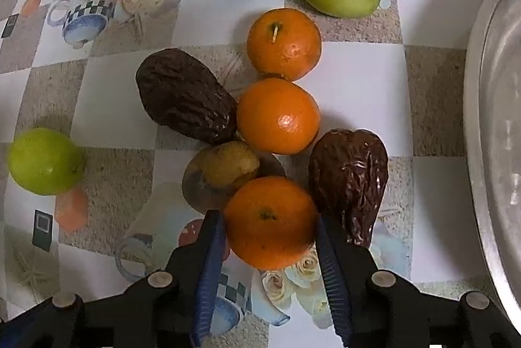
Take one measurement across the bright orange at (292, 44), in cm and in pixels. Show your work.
Real size ~ 3.5 cm
Edge pixels: (249, 34), (321, 52)
Size in the image = sqrt((321 - 249)**2 + (52 - 34)**2) = 74 px
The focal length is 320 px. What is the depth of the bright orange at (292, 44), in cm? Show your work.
Distance from the camera = focal length * real size / size in the image = 320 * 3.5 / 74 = 15.1 cm
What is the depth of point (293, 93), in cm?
13.1
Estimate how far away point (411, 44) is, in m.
0.159
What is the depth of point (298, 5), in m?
0.175
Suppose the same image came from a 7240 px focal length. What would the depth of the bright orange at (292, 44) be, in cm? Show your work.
Distance from the camera = focal length * real size / size in the image = 7240 * 3.5 / 74 = 342.4 cm
